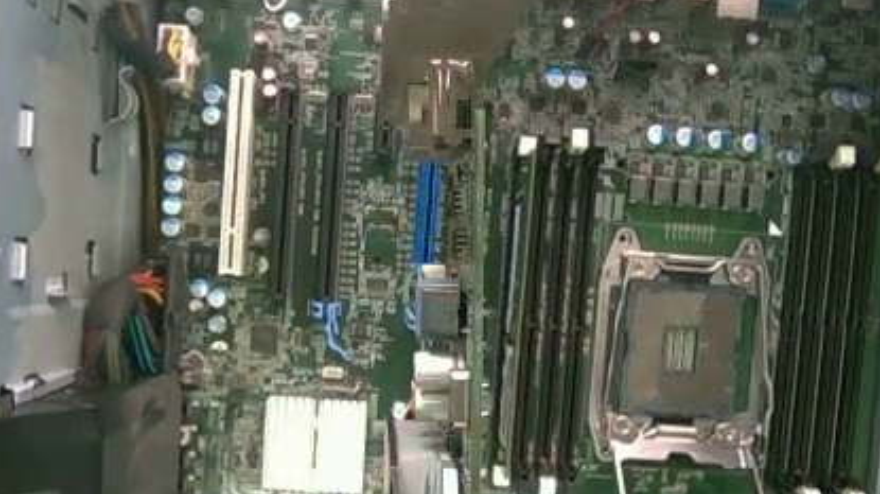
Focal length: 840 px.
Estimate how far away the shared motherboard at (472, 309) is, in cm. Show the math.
True span ≈ 30.5 cm
Edges: (183, 303), (878, 318)
Span in the image = sqrt((878 - 183)^2 + (318 - 303)^2) = 695 px
Depth = focal length * true span / span in the image = 840 * 30.5 / 695 = 36.9 cm
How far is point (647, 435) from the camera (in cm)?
36.5
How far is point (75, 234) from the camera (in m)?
0.29
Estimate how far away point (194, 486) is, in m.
0.37
